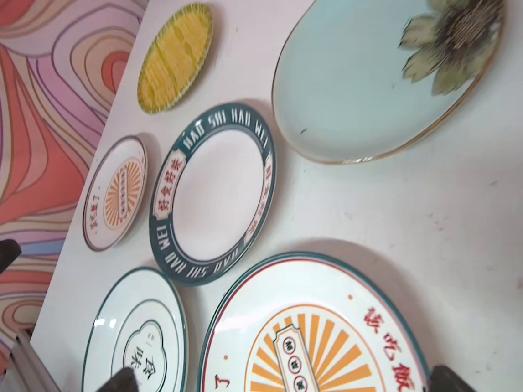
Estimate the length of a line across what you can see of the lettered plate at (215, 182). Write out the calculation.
True span: about 19.9 cm
Edge pixels: (179, 281), (246, 106)
Span in pixels = sqrt((246 - 179)^2 + (281 - 106)^2) = 187 px
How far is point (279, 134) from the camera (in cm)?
32.9
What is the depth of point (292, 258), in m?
0.260
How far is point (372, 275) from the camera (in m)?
0.234
